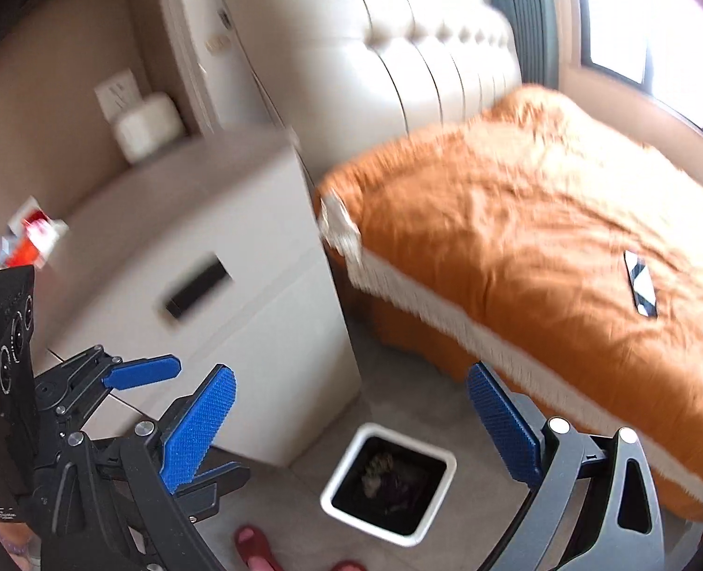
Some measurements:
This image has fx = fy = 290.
Operator: Tell me which of the point at (575, 140) and the orange cover at (539, 224) sits nearer to the lens.
Robot: Should be the orange cover at (539, 224).
Operator: Tell me which of the point at (162, 215) and the point at (193, 354) sits nearer to the lens.
Robot: Should be the point at (162, 215).
Operator: Tell me which of the point at (345, 524) and the white bedside cabinet at (240, 308) sits nearer to the lens.
Robot: Should be the white bedside cabinet at (240, 308).
Operator: Tell me which of the point at (525, 74) and the point at (346, 238) sits nearer to the lens.
Robot: Should be the point at (346, 238).
